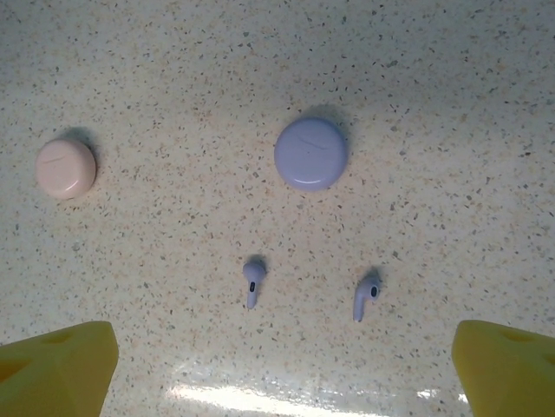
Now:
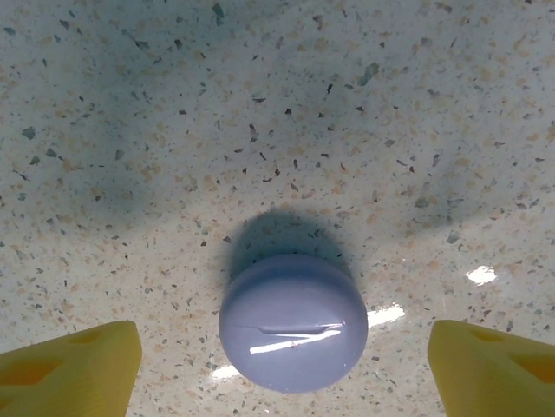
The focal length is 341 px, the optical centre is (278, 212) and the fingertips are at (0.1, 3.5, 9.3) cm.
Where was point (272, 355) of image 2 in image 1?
[297, 153]
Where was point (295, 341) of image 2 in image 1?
[310, 149]
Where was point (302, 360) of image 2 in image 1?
[308, 161]
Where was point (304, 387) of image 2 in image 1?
[301, 179]
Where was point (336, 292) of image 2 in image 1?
[339, 137]
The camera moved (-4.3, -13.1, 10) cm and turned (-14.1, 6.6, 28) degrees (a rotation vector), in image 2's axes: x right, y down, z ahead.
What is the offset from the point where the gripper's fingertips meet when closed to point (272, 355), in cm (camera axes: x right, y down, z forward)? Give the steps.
In image 1: (297, 153)
Lens distortion: small
With the camera's turn undone = (297, 153) rotated by (14.1, -6.6, -28) degrees = (205, 71)
Parallax in y = 71 - 355 = -284 px
Pixels from centre = 71 - 212 = -141 px
Depth = (focal length × move down - pixels from centre × move ahead) / parallax = (341 × (-13.1) - (-141) × 10) / (-284) = (-4467.1 - (-1410)) / (-284) = -3057.1 / (-284) = 10.8 cm
Right of the camera = (x - centre x) × depth / focal length = (272 - 278) × 10.8 / 341 = -0.2 cm
Down from the camera = (y - centre y) × depth / focal length = (355 - 212) × 10.8 / 341 = 4.5 cm
From the fingertips = (right, down, depth) - fingertips = (-0.2, 4.5, 10.8) - (0.1, 3.5, 9.3) = (-0.3, 1.0, 1.5) cm
Would closing now pinch that exact spot? maybe
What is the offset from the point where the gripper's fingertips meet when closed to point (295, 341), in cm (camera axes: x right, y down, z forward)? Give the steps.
In image 1: (310, 149)
Lens distortion: small
With the camera's turn undone = (310, 149) rotated by (14.1, -6.6, -28) degrees = (216, 61)
Parallax in y = 61 - 341 = -280 px
Pixels from centre = 61 - 212 = -151 px
Depth = (focal length × move down - pixels from centre × move ahead) / parallax = (341 × (-13.1) - (-151) × 10) / (-280) = (-4467.1 - (-1510)) / (-280) = -2957.1 / (-280) = 10.6 cm
Right of the camera = (x - centre x) × depth / focal length = (295 - 278) × 10.6 / 341 = 0.5 cm
Down from the camera = (y - centre y) × depth / focal length = (341 - 212) × 10.6 / 341 = 4.0 cm
From the fingertips = (right, down, depth) - fingertips = (0.5, 4.0, 10.6) - (0.1, 3.5, 9.3) = (0.4, 0.5, 1.3) cm
Would closing now pinch that exact spot? maybe
